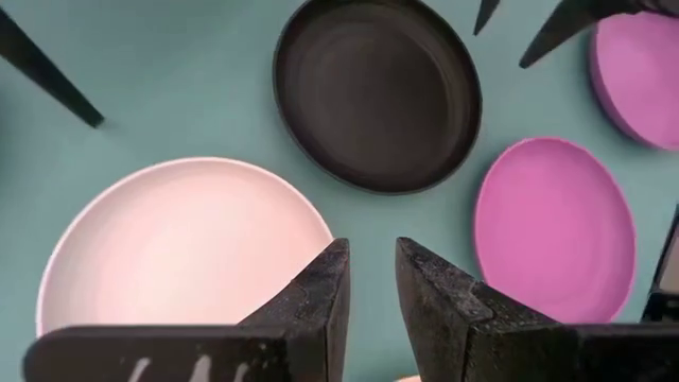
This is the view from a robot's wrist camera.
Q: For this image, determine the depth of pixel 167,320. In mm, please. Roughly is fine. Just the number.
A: 238
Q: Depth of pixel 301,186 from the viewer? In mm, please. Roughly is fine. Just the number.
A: 286
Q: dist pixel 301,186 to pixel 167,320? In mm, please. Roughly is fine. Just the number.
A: 139
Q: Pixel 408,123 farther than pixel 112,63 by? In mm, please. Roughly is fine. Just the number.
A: 57
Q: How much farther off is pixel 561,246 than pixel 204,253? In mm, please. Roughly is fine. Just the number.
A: 95
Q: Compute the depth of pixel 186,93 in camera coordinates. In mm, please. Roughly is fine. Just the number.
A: 271
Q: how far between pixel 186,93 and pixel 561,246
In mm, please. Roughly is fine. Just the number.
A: 379
